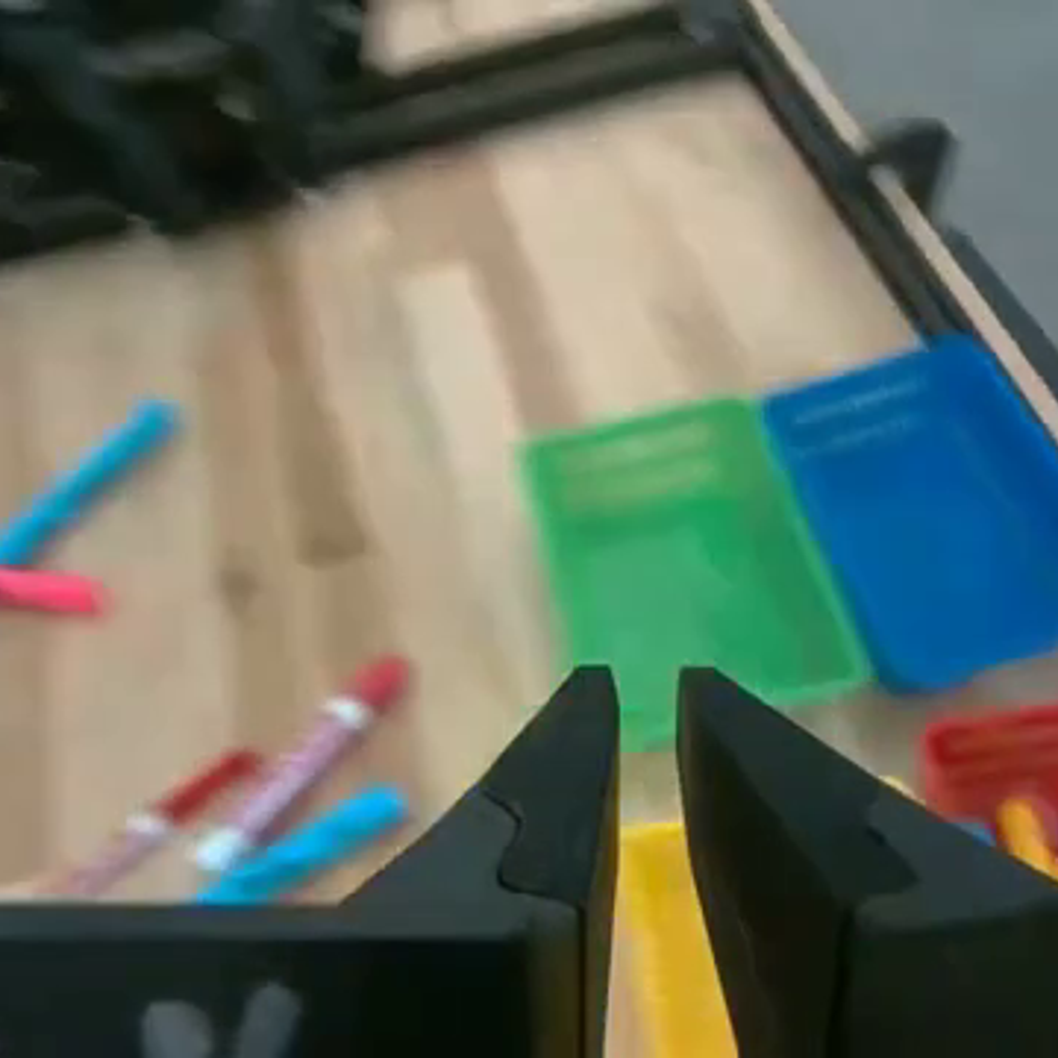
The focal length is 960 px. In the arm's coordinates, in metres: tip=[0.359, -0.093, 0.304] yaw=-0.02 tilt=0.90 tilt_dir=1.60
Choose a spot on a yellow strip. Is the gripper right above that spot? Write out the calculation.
Yellow strip: at (645, 941)
Spot straight below the gripper: (628, 990)
Offset right in the image ≈ 0.007 m
Offset up in the image ≈ 0.014 m
Image right, in the arm's axes = (cos(yaw), sin(yaw)) = (cos(-0.02), sin(-0.02)) = (1.000, -0.020)
Image up, in the arm's axes = (-sin(yaw), cos(yaw)) = (0.020, 1.000)
Move = offset right · image right + offset up · image up = 0.007 · (1.000, -0.020) + 0.014 · (0.020, 1.000) = (0.007, 0.014) m
Target = tip + move = (0.359, -0.093) + (0.007, 0.014) = (0.366, -0.079) m
Length of the move = √(0.007² + 0.014²) = 0.016 m
Lined up (within 0.02 m)? 0.016 < 0.02, so yes
